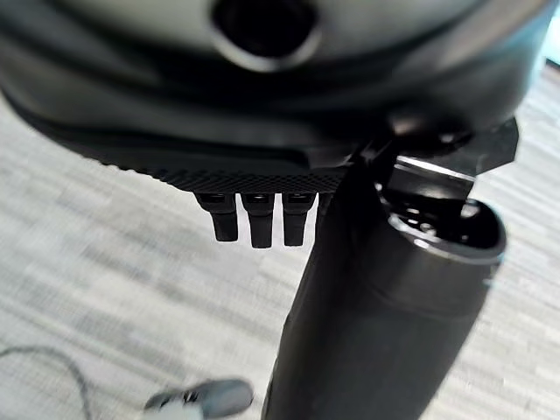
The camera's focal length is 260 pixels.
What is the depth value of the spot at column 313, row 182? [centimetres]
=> about 8.5 cm
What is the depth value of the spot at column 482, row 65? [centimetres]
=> about 4.8 cm
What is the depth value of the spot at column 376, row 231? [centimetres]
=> about 5.8 cm
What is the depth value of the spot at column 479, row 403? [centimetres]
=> about 67.9 cm
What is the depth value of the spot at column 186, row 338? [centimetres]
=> about 57.8 cm
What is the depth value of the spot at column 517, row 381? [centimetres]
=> about 72.9 cm
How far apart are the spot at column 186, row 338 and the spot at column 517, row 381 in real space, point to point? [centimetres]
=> about 88.9 cm
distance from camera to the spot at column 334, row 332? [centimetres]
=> about 6.9 cm
